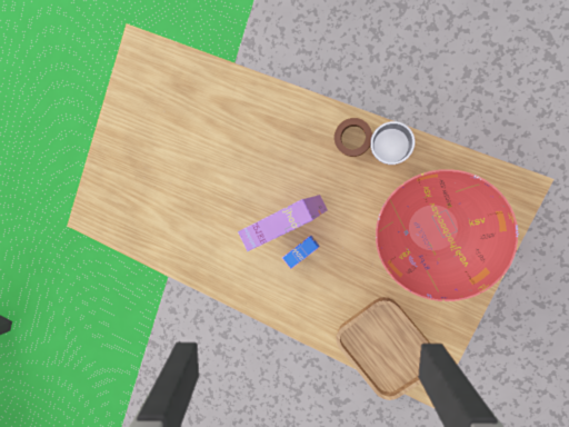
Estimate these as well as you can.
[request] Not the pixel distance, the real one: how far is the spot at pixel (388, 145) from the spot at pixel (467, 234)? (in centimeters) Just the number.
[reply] 15.0
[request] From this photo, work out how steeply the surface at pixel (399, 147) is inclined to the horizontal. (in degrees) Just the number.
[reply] 0
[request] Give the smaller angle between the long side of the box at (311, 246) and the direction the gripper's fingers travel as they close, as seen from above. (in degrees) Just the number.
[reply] 39
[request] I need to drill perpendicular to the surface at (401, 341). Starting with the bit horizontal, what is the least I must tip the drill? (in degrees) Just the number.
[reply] 90
